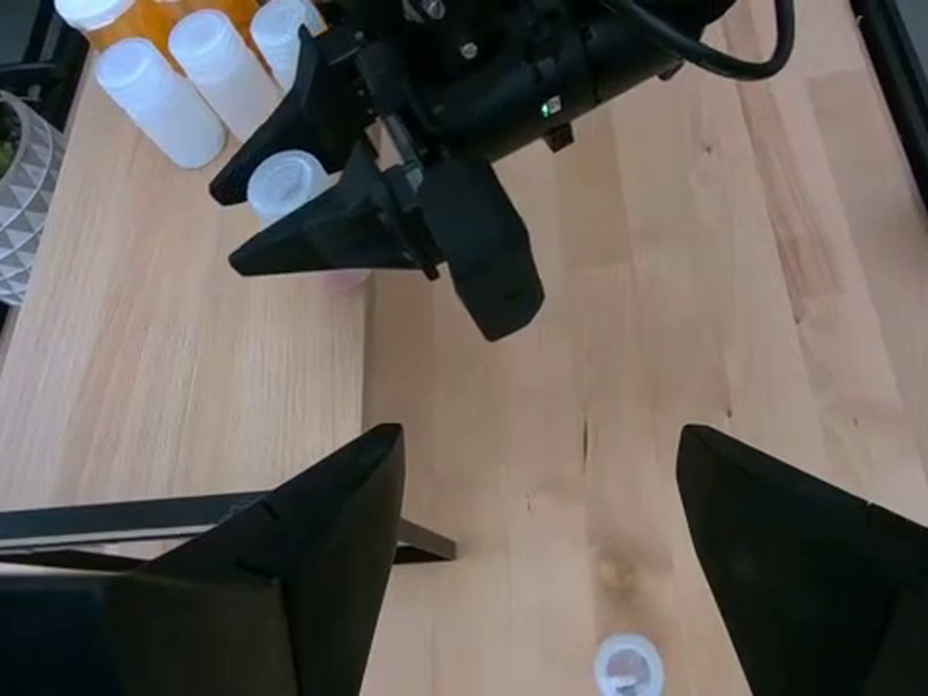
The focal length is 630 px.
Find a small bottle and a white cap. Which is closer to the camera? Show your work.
Small bottle: pixel (140, 80), depth ~ 29.6 cm
White cap: pixel (290, 174), depth ~ 25.0 cm
Depths: 25.0 < 29.6
Answer: white cap
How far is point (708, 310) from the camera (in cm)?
40.4
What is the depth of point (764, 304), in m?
0.399
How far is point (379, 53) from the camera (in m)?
0.234
